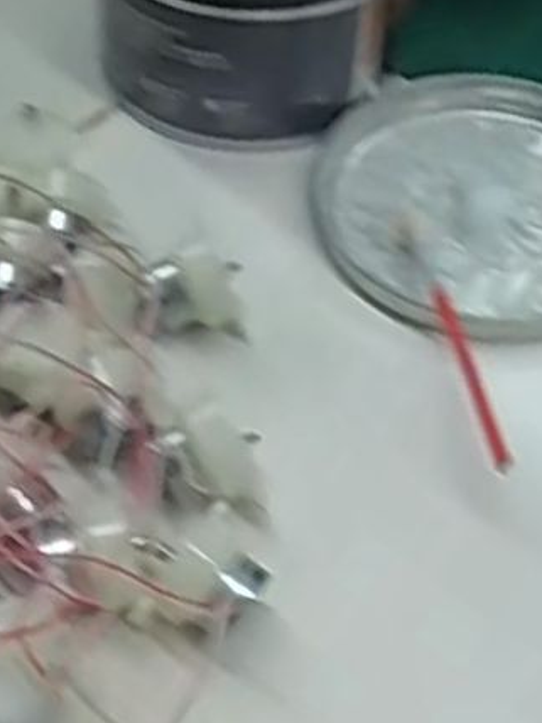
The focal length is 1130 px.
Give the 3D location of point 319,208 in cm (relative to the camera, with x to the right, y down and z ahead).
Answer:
(1.9, -5.8, 43.9)

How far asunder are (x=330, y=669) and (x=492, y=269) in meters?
0.170

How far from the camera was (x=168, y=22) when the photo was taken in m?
0.431

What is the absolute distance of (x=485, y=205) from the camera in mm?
434

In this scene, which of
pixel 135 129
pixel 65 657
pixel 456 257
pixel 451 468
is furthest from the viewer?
pixel 135 129

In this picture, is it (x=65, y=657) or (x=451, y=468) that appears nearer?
(x=65, y=657)

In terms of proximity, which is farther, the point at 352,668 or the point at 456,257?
the point at 456,257

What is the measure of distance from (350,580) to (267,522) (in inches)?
1.20

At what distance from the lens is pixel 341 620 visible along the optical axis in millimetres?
332

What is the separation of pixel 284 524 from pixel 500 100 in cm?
22.0

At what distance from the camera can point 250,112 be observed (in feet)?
1.460

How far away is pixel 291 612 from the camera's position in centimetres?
33.0

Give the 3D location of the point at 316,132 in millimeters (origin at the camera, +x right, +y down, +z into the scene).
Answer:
(18, -90, 454)

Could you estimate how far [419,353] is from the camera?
403 mm

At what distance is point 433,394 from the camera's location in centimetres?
39.0

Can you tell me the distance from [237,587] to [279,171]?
196 millimetres

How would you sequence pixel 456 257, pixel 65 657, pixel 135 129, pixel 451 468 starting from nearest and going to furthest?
pixel 65 657
pixel 451 468
pixel 456 257
pixel 135 129

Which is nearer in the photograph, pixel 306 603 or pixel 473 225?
pixel 306 603

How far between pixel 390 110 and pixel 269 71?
0.058 m

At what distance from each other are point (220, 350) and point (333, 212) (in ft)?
0.274

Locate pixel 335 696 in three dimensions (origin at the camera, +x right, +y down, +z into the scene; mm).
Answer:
(18, 95, 317)

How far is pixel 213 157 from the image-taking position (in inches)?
17.85

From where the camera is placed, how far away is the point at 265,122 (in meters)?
0.448
